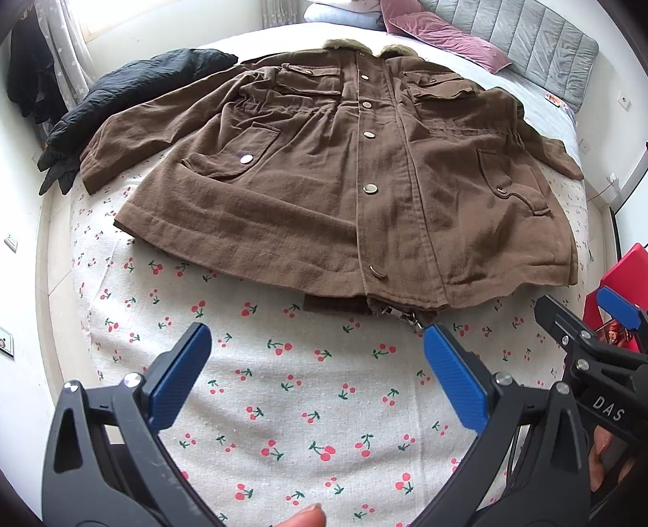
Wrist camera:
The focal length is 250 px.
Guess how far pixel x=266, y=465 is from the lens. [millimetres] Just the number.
124

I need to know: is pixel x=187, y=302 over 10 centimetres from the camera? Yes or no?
Yes.

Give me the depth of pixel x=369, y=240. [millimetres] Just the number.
192

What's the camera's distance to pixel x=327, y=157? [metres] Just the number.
0.271

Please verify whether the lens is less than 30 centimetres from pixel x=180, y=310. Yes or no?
Yes.

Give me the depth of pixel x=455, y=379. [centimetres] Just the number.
7.9

